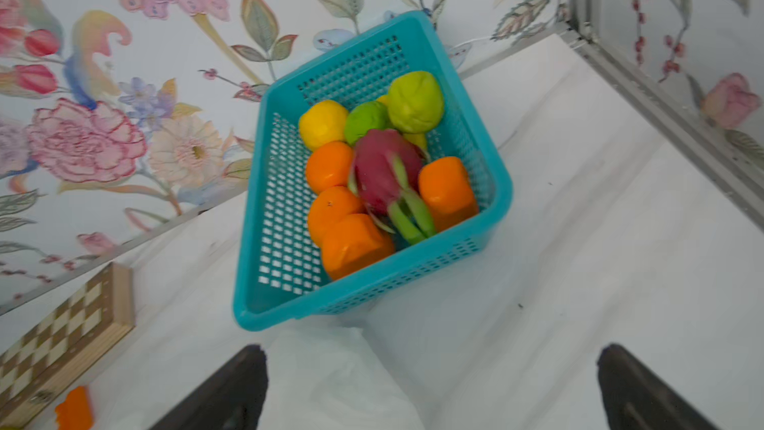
finger-to-green fruit at (368, 118) gap - 38.3 cm
the teal basket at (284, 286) distance along gripper axis - 19.9 cm
the yellow-green fruit at (415, 94) separation from fingertips - 33.6 cm
side shift to align with the teal basket - left: 14.3 cm
